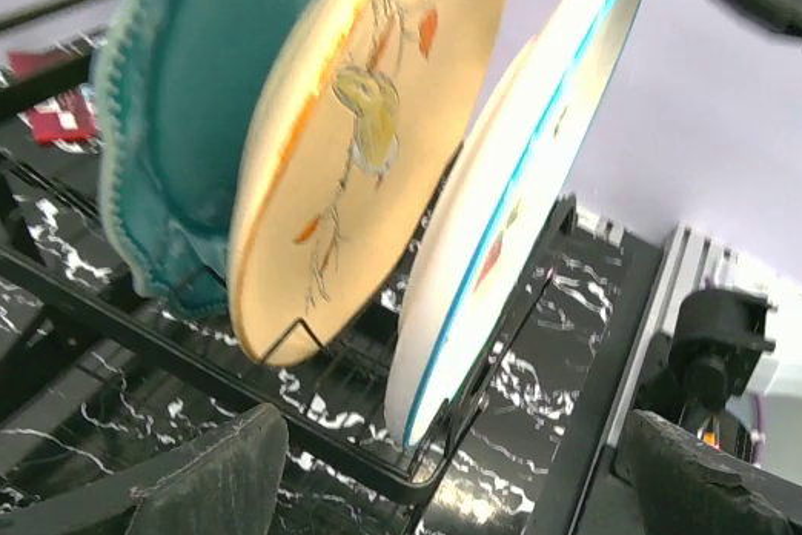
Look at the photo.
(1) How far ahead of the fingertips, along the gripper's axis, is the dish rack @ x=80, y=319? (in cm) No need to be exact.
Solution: about 7 centimetres
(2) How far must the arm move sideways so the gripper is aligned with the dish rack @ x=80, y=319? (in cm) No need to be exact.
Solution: left: 15 centimetres
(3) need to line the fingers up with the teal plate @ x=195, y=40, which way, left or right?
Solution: left
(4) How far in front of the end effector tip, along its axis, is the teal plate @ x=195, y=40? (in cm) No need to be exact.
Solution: about 13 centimetres
